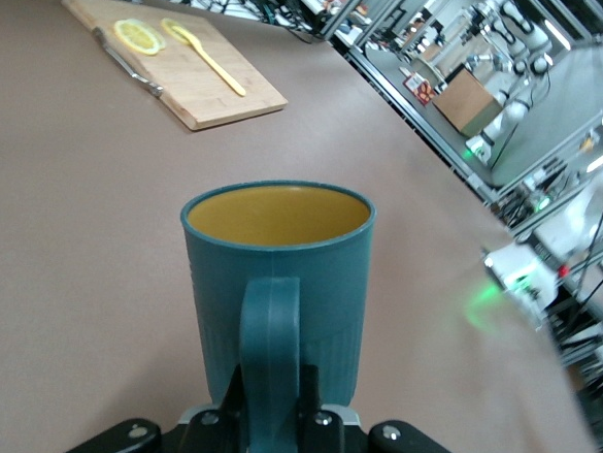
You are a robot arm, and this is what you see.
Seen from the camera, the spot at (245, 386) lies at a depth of 132 millimeters.
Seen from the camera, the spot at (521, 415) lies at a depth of 632 millimeters.
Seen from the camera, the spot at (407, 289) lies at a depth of 651 millimeters.
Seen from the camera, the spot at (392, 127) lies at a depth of 1413 millimeters.
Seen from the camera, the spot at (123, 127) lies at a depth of 439 millimeters.
